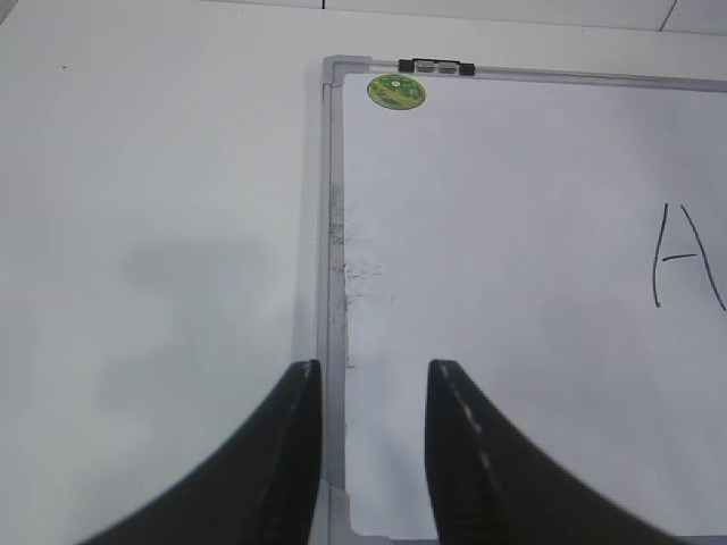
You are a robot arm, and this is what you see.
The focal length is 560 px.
> Approach-axis distance from fingertips to the round green sticker seen at column 397, row 92, please.
40.9 cm.
> how much to nudge the hand left or right for the round green sticker seen at column 397, row 92
Right 2.4 cm.
> How far up or down in the gripper frame must the TCP shift to be aligned with the round green sticker seen at column 397, row 92?
Up 3.2 cm.
